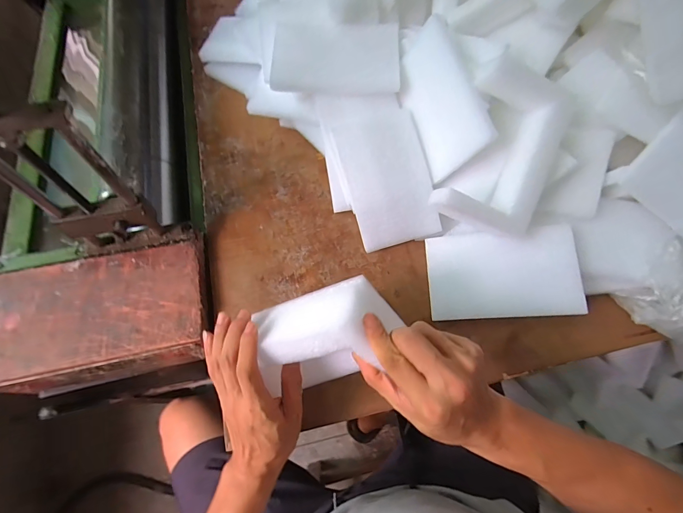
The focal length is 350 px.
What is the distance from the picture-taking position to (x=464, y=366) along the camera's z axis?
0.861 feet

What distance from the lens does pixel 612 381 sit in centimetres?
98.2

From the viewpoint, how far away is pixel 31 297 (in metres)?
0.453

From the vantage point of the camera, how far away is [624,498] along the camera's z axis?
0.920 feet

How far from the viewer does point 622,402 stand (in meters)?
0.974

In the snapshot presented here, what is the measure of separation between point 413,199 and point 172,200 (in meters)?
0.371

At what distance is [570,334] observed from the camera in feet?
1.491

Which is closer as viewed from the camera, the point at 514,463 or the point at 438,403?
the point at 438,403

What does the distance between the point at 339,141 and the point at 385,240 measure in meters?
0.148

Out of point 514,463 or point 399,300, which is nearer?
point 514,463

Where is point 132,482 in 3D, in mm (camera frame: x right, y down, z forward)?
(-652, 705, 1089)

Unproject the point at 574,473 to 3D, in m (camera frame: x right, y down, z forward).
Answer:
(0.189, 0.176, 0.285)

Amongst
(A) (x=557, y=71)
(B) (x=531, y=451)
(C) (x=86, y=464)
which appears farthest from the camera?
(C) (x=86, y=464)

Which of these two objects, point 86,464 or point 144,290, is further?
point 86,464

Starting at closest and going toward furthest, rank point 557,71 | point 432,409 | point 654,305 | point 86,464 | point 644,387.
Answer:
point 432,409 → point 654,305 → point 557,71 → point 644,387 → point 86,464

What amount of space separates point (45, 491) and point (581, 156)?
1.558 meters

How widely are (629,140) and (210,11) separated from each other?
2.550ft

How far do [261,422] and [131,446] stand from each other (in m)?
1.098

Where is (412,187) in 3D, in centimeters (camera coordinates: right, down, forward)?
(9.5, -9.3, 47.1)

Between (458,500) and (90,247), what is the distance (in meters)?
0.588

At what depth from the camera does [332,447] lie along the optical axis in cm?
112.9

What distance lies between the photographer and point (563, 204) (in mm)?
429

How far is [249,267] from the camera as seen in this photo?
1.635 ft
